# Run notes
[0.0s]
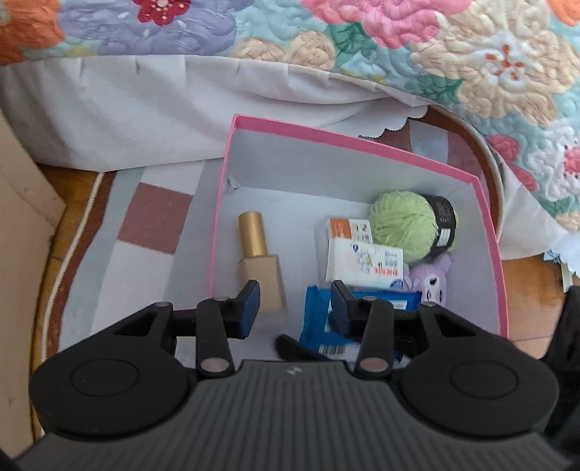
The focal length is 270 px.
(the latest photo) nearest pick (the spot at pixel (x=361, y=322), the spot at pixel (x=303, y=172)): spot at pixel (x=361, y=322)
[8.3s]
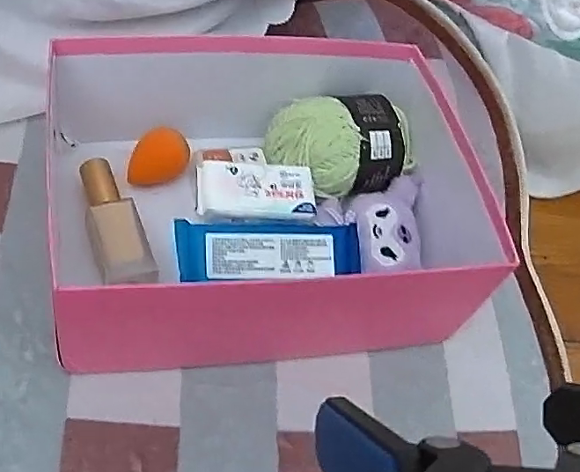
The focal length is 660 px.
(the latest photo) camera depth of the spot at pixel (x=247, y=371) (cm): 42.7
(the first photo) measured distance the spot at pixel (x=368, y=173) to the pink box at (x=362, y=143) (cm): 5.0
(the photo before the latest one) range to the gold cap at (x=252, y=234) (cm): 24.7
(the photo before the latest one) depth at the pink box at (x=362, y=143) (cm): 22.4
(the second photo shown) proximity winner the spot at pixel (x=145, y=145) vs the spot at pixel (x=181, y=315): spot at pixel (x=181, y=315)
